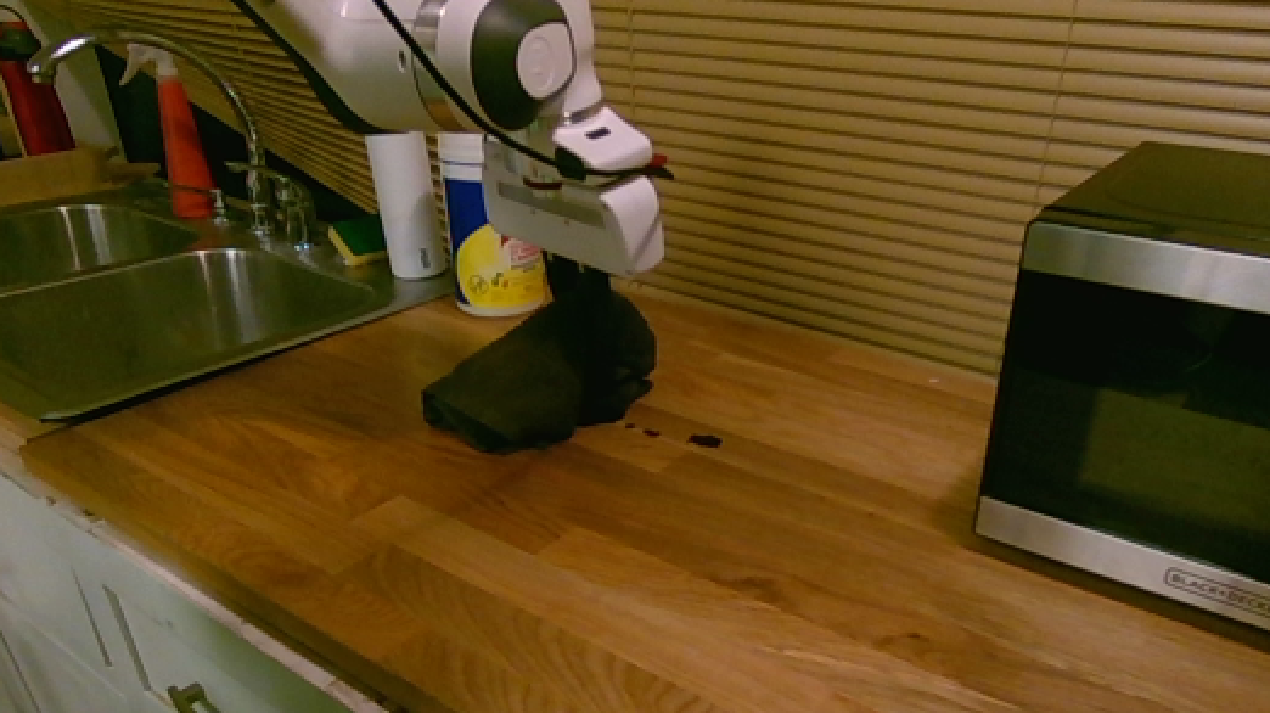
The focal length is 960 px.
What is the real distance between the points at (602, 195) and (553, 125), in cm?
6.4
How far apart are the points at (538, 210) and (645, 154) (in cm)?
12.4
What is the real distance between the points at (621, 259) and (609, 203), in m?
0.048
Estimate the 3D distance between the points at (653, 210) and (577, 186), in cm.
6.0
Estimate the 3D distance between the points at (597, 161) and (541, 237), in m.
0.133
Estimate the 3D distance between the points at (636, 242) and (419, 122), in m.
0.174
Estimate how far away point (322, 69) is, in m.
0.650
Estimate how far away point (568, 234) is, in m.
0.793
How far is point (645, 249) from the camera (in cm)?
74.5
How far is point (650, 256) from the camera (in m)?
0.751
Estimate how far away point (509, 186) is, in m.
0.827
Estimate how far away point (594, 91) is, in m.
0.728
